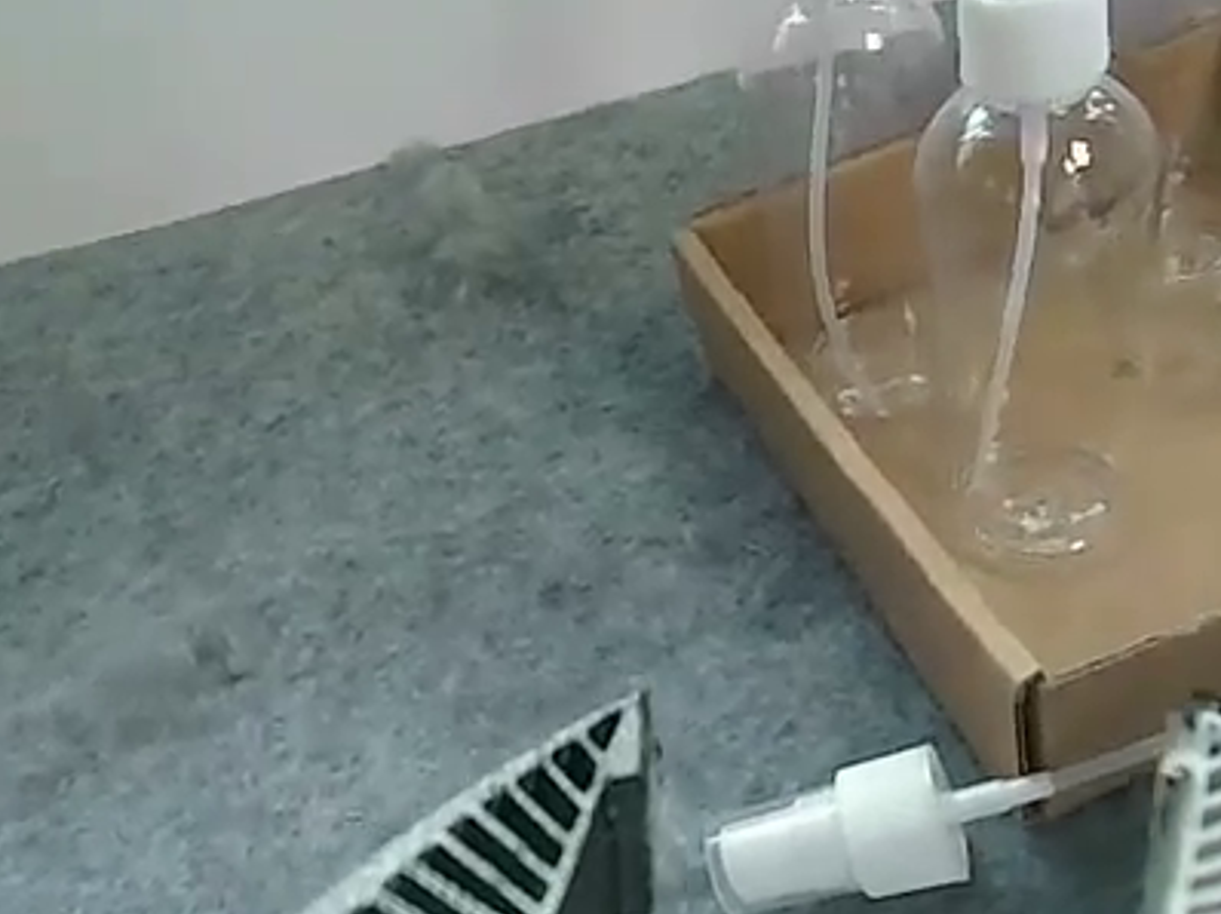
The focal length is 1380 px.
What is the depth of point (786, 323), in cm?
33.0
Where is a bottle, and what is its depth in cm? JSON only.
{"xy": [1038, 157], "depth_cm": 22.1}
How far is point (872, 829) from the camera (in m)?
0.220
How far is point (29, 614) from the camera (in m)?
0.330
